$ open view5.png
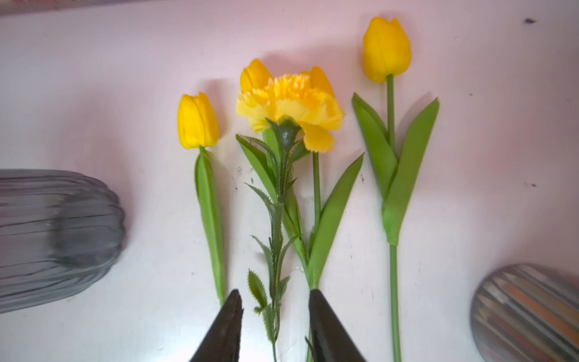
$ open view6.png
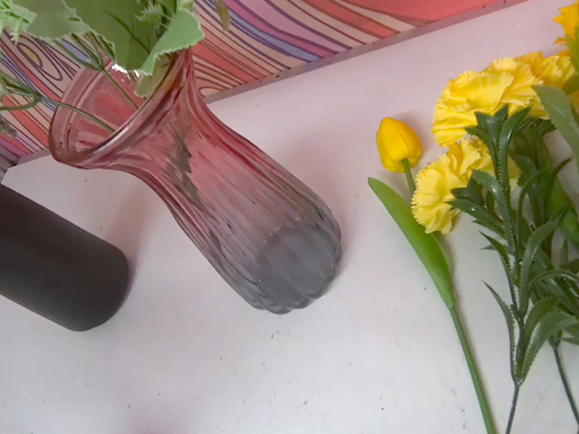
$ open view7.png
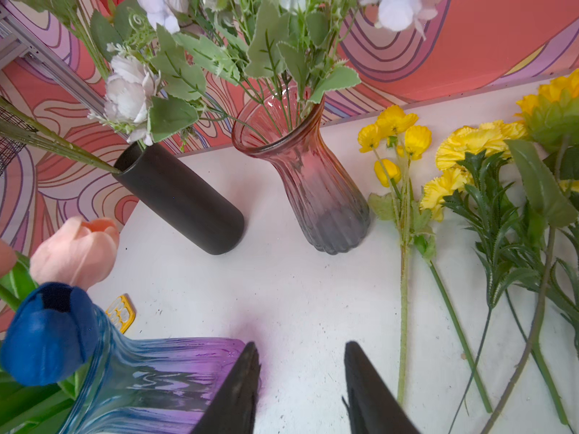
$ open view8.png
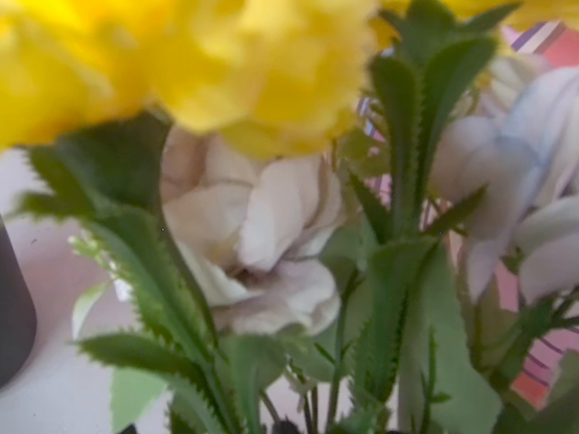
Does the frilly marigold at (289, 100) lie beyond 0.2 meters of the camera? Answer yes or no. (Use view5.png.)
No.
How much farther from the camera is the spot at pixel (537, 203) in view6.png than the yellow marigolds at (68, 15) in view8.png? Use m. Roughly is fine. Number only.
0.25
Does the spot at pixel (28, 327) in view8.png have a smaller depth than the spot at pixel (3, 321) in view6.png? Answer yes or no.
Yes.
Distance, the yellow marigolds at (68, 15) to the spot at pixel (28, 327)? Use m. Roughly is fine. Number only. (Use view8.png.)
0.34
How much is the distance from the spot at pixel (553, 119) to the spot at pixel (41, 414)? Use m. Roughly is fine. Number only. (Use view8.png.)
0.35
